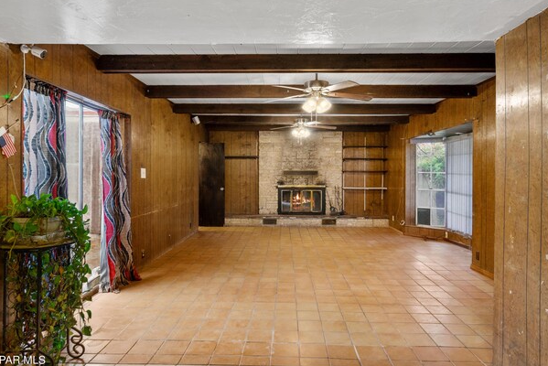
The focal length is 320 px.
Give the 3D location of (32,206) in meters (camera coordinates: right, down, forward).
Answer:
(-1.64, 0.16, 2.19)

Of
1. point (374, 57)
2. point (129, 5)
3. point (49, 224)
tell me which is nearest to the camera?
point (129, 5)

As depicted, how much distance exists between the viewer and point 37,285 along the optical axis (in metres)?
2.23

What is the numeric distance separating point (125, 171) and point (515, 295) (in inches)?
166

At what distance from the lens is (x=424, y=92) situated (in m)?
5.00

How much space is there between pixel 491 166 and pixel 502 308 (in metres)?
3.17

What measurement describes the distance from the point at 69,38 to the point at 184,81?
2.58m

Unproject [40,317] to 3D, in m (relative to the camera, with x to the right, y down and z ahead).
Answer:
(-1.62, 0.94, 2.25)

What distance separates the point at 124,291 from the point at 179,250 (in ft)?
6.89

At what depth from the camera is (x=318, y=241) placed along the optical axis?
6.95 m

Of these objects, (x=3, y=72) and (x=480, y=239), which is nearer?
(x=3, y=72)

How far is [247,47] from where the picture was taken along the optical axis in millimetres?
3475

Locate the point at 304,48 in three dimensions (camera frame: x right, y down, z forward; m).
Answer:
(0.33, -1.47, 3.54)

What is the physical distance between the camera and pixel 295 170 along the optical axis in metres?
9.44

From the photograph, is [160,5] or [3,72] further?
[3,72]

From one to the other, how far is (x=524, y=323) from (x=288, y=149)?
779 centimetres

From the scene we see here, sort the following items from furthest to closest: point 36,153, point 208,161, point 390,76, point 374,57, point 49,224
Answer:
point 208,161
point 390,76
point 374,57
point 36,153
point 49,224

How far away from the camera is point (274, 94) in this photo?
4994mm

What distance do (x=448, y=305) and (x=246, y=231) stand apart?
513 cm

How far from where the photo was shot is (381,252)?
5.98m

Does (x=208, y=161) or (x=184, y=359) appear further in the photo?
(x=208, y=161)

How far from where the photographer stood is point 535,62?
1.97 metres

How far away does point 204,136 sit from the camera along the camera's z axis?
8.99 metres
